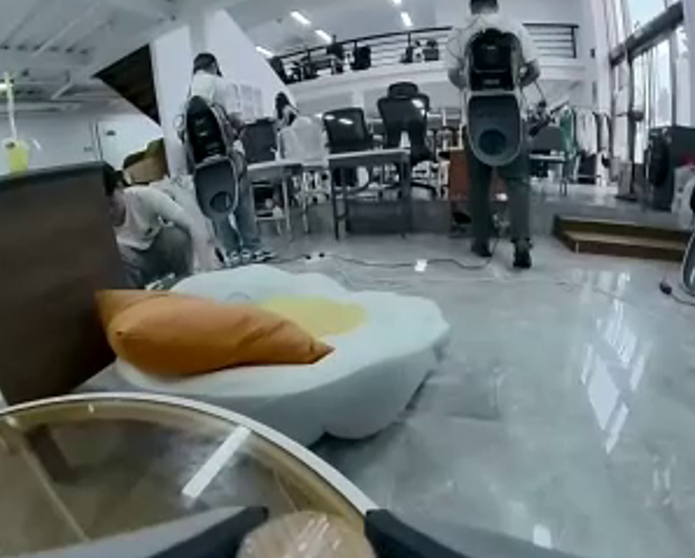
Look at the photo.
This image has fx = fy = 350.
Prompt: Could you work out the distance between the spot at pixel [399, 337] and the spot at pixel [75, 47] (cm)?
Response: 560.5 cm

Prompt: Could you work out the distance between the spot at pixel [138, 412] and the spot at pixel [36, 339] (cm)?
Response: 65.6 cm

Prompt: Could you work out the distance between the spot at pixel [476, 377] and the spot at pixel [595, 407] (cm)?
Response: 36.1 cm

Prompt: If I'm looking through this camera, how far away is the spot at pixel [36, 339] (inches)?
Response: 25.4 in

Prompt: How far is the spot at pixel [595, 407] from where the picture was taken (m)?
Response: 0.851 m

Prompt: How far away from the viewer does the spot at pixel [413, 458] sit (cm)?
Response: 74.0 cm

